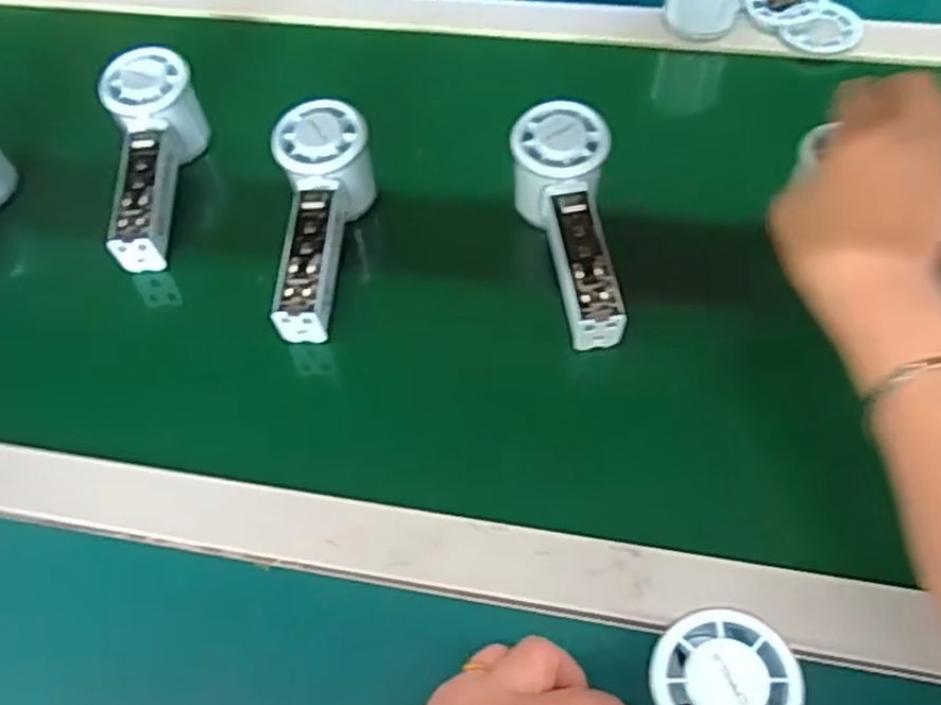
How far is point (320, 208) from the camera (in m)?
0.490
